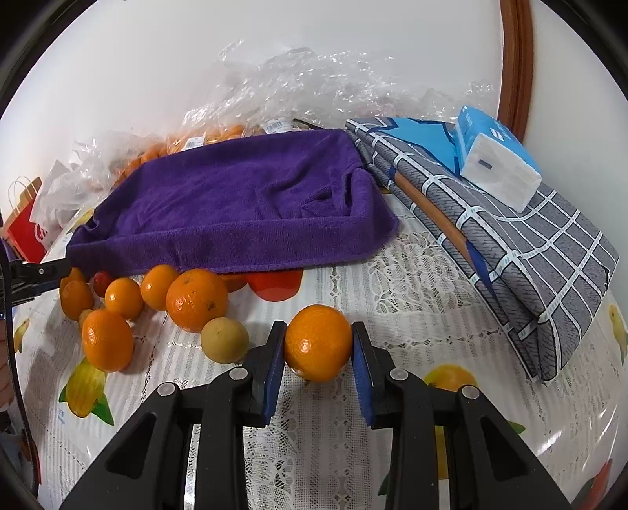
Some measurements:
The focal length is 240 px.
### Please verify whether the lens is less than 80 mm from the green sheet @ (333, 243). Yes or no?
The camera can't see the green sheet from here.

### Find the table and give the pixel.
(412, 283)

### At which pixel can you see a round orange, and how far away, in mm?
(318, 343), 97 mm

### Calculate the distance from the spot at (358, 403) to the spot at (318, 201). Answer in mm. Answer in a sentence.
The distance separating the spot at (358, 403) and the spot at (318, 201) is roughly 164 mm.

### Looking at this photo, is the spot at (229, 113) or the purple towel @ (243, 200) farther from where the picture was taken? Answer in a sentence.
Between the purple towel @ (243, 200) and the spot at (229, 113), the one that lies farther from the camera is the spot at (229, 113).

